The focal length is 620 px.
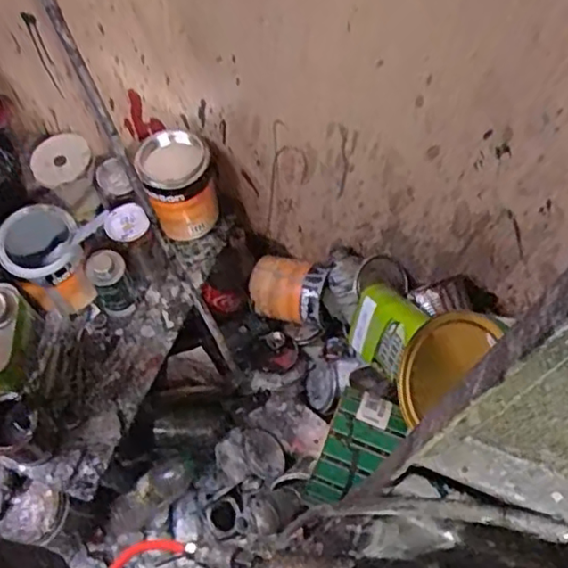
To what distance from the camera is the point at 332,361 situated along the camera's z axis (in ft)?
3.444

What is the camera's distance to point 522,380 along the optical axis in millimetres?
270

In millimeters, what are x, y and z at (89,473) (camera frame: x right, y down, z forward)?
(-263, 257, 814)

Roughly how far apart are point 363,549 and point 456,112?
1.672 feet

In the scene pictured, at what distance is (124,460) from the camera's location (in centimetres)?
117.2

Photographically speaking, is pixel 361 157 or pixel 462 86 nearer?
pixel 462 86

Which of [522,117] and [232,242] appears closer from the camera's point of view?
[522,117]

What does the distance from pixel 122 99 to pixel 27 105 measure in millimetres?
176

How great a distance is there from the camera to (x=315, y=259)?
1075 millimetres

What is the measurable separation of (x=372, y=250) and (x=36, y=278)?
1.669ft

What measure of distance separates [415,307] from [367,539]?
18.84 inches

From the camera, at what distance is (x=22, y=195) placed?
3.072 feet

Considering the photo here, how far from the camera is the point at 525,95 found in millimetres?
687

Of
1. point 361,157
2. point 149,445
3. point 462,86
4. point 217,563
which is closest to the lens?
point 217,563

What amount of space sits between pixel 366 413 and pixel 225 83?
0.466m

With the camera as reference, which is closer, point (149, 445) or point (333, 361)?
point (333, 361)

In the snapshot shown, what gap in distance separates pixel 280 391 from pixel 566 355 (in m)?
0.833

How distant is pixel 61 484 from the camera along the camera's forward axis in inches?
31.73

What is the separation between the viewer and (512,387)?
0.278m

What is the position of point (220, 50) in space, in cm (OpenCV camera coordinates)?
(-7.9, -28.8, 78.2)

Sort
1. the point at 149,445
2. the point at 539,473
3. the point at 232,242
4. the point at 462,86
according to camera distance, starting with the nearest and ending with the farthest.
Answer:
1. the point at 539,473
2. the point at 462,86
3. the point at 232,242
4. the point at 149,445

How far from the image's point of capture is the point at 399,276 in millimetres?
1014

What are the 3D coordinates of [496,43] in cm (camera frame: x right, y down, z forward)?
(21.6, -24.4, 65.1)
